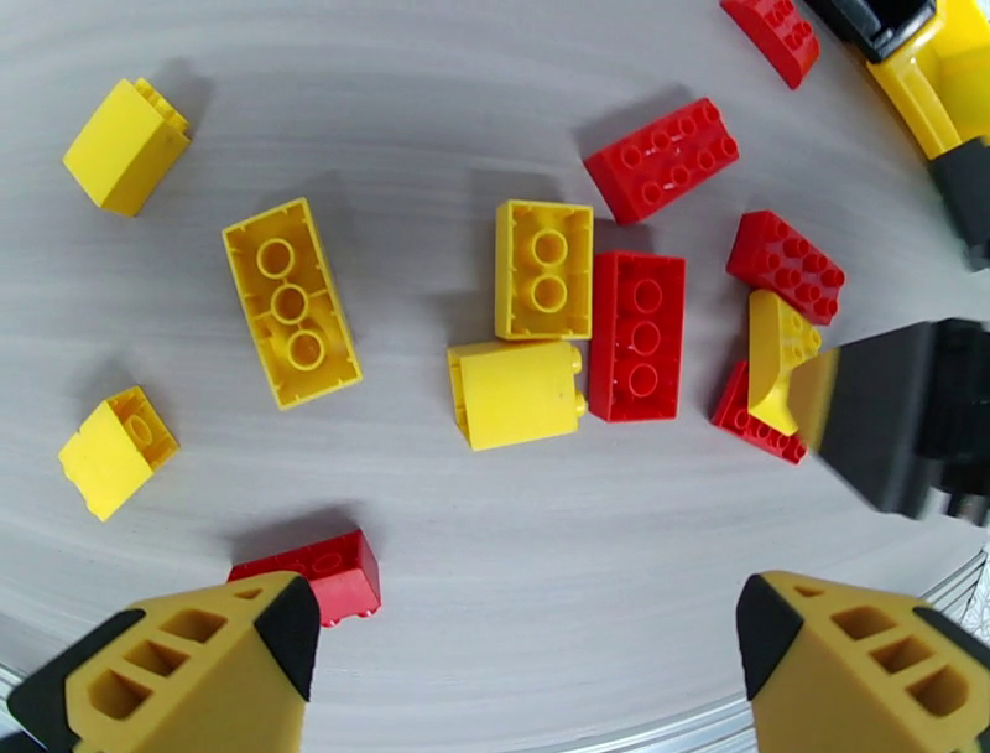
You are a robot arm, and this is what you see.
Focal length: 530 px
To center the red lego at pixel (661, 160) on the tool axis, the gripper moves 5.9 cm to the right and 7.0 cm up.
To be level with the red lego at pixel (661, 160), the gripper must still advance 14.8 cm.
